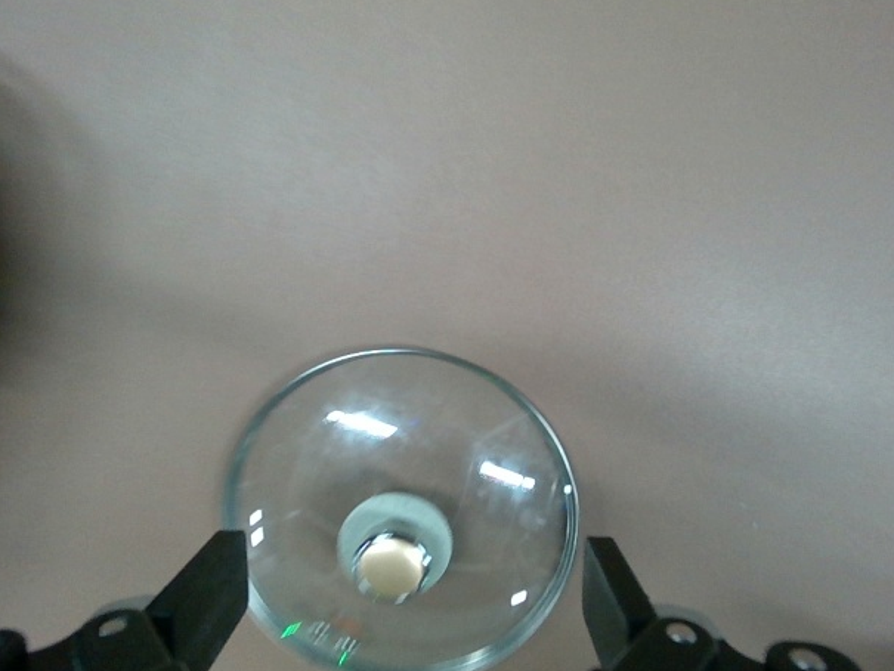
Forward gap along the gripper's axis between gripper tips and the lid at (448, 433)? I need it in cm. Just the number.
21.8
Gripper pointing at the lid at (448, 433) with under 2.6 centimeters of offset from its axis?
Yep
